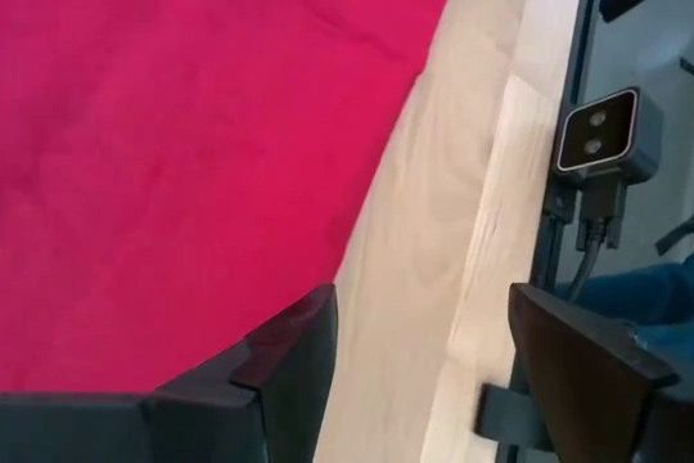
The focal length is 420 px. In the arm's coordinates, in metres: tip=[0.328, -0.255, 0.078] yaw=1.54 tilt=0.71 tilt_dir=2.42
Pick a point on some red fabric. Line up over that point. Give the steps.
Red fabric: at (181, 120)
Going straight down, the gripper lands at: (309, 310)
Error right in the picture ~ -0.059 m
Error up in the picture ~ 0.078 m
Picture right, in the arm's axes = (cos(yaw), sin(yaw)) = (cos(1.54), sin(1.54)) = (0.031, 1.000)
Picture up, in the arm's axes = (-sin(yaw), cos(yaw)) = (-1.000, 0.031)
Move = error right * picture right + error up * picture up = -0.059 * (0.031, 1.000) + 0.078 * (-1.000, 0.031) = (-0.080, -0.057) m
Target = tip + move = (0.328, -0.255) + (-0.080, -0.057) = (0.248, -0.312) m
Length of the move = sqrt((-0.080)**2 + (-0.057)**2) = 0.098 m
Lined up to begin with (within 0.02 m)? 0.098 >= 0.02, so no
